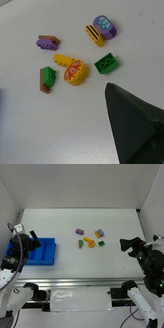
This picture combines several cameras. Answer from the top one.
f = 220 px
the green brick at (107, 63) width across: 49 mm
Euclidean distance the striped yellow brick at (94, 35) to the purple-brown brick at (47, 42): 145 mm
the striped yellow brick at (94, 35) vs the purple-brown brick at (47, 42) farther: the purple-brown brick
depth at the yellow bar at (62, 60): 573 mm
real distance the white table at (157, 11) to the green-brown brick at (47, 78): 312 mm
